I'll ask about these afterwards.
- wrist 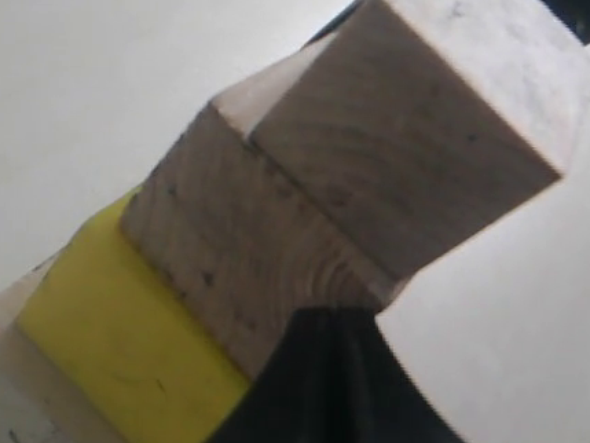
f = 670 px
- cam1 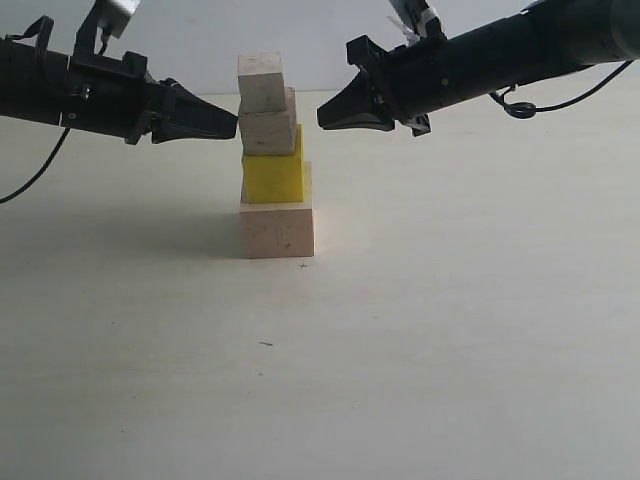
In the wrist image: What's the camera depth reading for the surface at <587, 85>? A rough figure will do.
The surface at <587, 85> has a depth from the camera of 109 mm.
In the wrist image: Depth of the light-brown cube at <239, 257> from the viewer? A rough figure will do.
The light-brown cube at <239, 257> lies at roughly 132 mm from the camera.
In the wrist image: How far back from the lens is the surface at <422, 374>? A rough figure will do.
From where the picture was taken, the surface at <422, 374> is about 369 mm away.
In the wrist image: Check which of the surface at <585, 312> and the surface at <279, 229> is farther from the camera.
Looking at the surface at <585, 312> and the surface at <279, 229>, the one further back is the surface at <585, 312>.
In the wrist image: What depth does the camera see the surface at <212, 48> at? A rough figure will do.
From the lens, the surface at <212, 48> is about 401 mm away.
